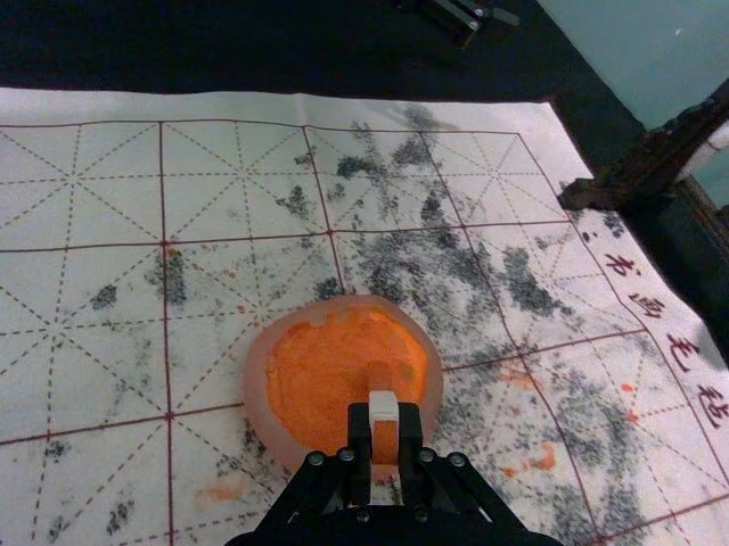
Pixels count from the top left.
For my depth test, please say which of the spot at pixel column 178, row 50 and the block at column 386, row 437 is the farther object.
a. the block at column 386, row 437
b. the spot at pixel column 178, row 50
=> b
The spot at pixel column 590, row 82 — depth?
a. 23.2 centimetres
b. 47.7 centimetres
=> b
